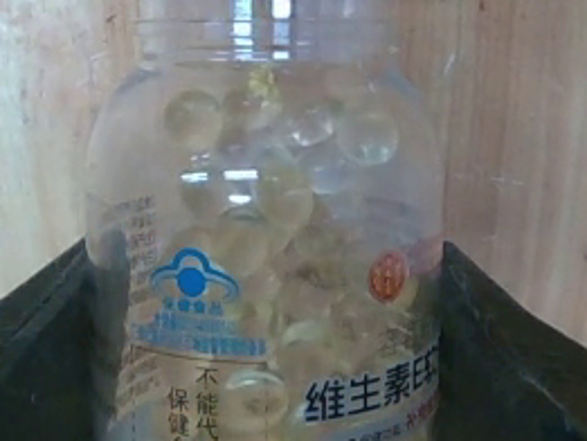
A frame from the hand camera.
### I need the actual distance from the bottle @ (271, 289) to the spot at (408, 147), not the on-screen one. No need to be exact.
3 cm

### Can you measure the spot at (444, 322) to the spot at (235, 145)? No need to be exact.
4 cm

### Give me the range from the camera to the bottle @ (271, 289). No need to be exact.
11 cm

